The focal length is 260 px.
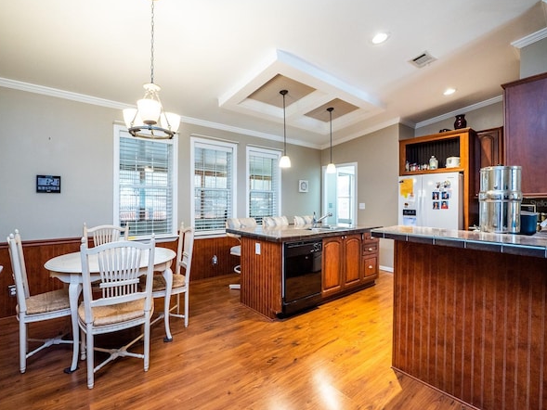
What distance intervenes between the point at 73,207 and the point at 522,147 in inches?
195

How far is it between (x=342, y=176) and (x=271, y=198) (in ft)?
8.14

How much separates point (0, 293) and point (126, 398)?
7.53ft

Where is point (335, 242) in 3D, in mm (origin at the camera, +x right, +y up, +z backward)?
(790, -479, -3369)

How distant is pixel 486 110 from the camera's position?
4.50m

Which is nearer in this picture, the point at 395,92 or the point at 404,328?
the point at 404,328

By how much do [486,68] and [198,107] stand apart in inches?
153

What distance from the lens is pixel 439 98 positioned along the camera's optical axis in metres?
4.23

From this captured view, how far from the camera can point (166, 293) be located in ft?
7.84

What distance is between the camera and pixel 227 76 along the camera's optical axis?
310 centimetres

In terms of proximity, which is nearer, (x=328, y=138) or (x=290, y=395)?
(x=290, y=395)

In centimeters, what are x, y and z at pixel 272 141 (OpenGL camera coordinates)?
(-3, 129, -531)

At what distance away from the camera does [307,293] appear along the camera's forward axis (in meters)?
3.06

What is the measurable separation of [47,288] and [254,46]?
3608 mm

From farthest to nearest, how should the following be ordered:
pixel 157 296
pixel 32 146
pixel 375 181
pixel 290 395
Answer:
pixel 375 181 > pixel 32 146 > pixel 157 296 > pixel 290 395

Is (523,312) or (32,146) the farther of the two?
(32,146)

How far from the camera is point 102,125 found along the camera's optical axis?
3418 millimetres

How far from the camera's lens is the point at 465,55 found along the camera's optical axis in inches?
121

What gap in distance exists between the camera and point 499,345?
1572mm

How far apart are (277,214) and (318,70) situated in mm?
3020

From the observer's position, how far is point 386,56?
290 cm

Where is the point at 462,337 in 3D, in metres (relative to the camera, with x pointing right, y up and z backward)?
(1.21, -0.85, -1.71)

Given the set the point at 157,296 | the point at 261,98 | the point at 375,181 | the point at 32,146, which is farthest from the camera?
the point at 375,181
